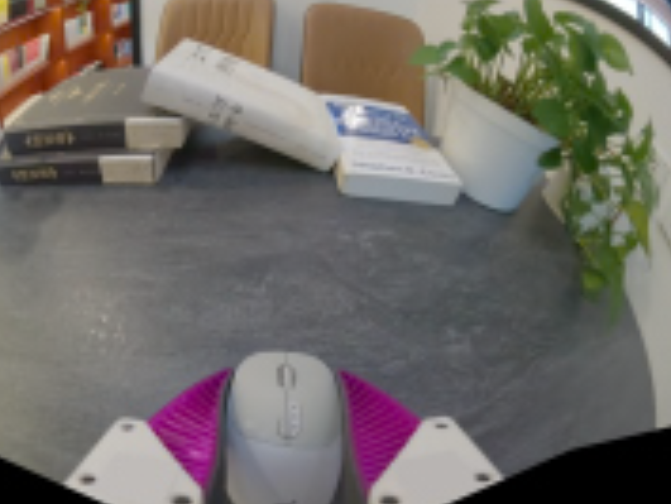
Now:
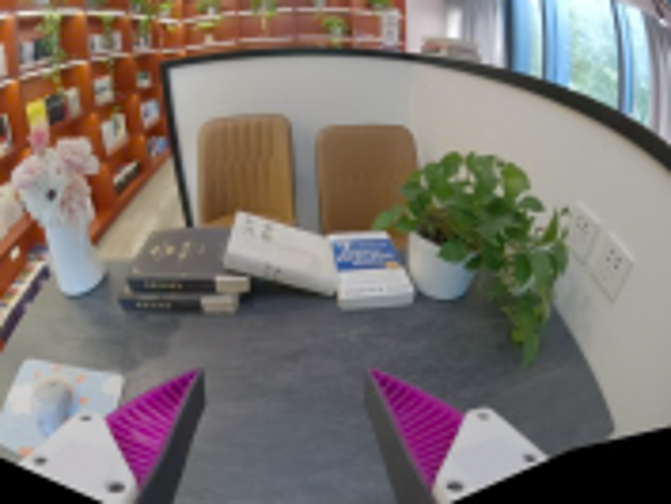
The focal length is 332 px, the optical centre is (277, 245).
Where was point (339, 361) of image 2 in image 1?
[344, 287]
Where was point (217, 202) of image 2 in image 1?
hidden
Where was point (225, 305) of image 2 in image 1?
[138, 167]
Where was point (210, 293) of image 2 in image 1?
[116, 149]
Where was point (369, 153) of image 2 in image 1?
[370, 39]
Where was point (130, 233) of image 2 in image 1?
hidden
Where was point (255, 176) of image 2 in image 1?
hidden
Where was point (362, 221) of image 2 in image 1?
hidden
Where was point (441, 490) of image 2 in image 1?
on the gripper
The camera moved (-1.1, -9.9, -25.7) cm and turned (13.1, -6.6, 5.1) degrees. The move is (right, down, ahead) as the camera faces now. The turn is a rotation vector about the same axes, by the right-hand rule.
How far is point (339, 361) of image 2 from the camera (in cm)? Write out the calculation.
Match in image 1: (344, 287)
Lens distortion: too large to triangulate
Depth by eye ≈ 48.8 cm
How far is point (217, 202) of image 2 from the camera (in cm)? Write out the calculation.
Match in image 1: hidden, so can't triangulate
Depth by eye ≈ 144.4 cm
